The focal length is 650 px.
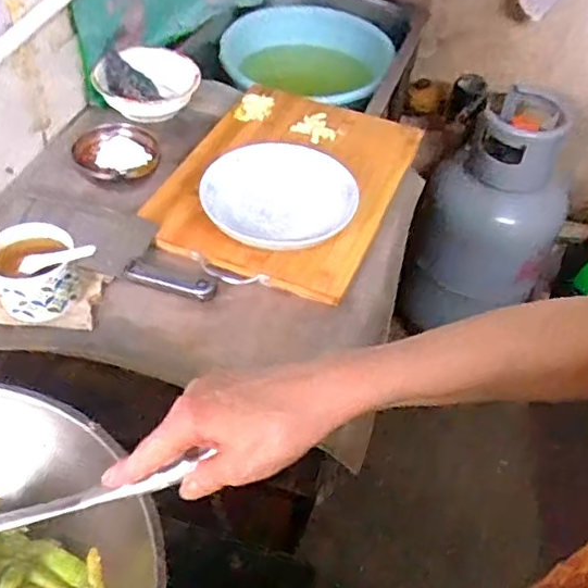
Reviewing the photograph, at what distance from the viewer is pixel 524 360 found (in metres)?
0.376

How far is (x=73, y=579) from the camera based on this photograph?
491 millimetres

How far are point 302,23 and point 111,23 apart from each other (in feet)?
1.506

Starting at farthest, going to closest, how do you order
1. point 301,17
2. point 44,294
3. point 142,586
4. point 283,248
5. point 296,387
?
point 301,17 → point 283,248 → point 44,294 → point 142,586 → point 296,387

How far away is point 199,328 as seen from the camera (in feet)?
2.320

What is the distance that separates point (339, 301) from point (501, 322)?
36.8 centimetres

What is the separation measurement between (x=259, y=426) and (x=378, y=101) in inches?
45.02

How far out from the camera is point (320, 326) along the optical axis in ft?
2.418

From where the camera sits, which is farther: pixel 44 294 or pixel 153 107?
pixel 153 107

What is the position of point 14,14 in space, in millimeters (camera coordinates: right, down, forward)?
(-334, -333, 808)

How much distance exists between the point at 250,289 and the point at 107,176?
0.810 feet

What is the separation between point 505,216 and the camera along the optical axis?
140.3cm

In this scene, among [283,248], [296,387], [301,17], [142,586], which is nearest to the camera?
[296,387]

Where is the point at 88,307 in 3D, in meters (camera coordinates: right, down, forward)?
(-0.227, 0.015, 0.723)

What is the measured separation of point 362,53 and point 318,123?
1.373 feet

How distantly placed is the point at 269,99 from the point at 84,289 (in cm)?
42.6

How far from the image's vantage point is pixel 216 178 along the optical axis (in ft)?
2.647

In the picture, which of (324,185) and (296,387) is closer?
(296,387)

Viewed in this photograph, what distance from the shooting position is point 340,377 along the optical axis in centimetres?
36.0

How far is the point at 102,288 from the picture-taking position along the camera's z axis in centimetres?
75.3

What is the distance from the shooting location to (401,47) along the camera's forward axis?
127.6cm

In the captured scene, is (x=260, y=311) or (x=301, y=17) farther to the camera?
(x=301, y=17)

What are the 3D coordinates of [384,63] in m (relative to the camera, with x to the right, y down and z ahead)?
(0.178, -0.452, 1.303)
